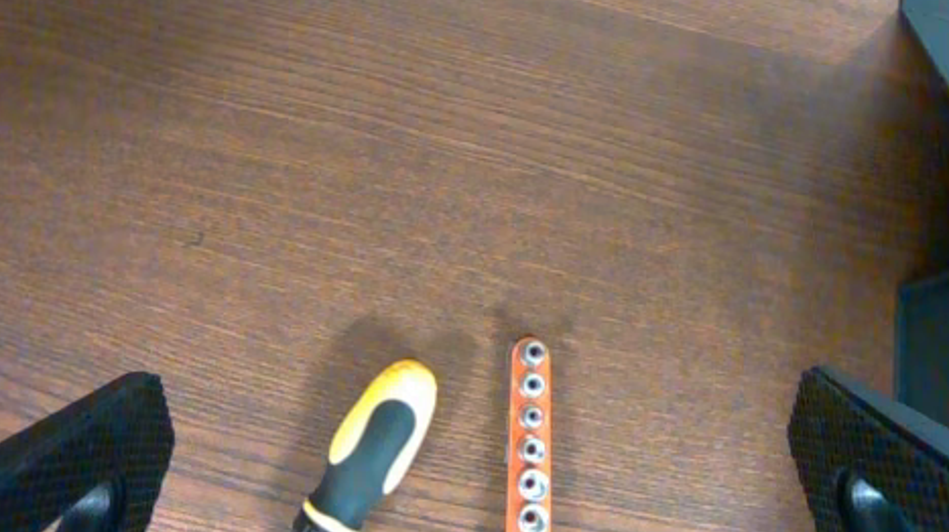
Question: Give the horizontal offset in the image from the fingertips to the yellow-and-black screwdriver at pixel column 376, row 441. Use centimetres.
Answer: 4.1 cm to the left.

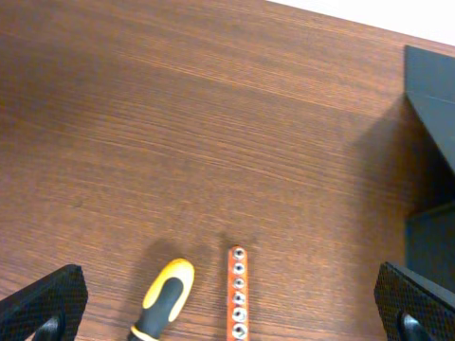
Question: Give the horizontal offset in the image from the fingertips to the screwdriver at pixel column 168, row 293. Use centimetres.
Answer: 5.2 cm to the left.

